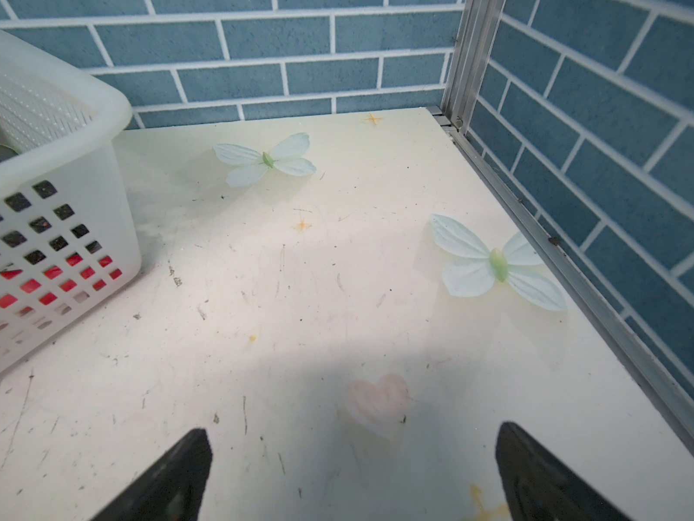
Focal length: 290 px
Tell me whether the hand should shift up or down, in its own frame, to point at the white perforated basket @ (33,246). up
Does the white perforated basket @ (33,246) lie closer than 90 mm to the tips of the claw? nope
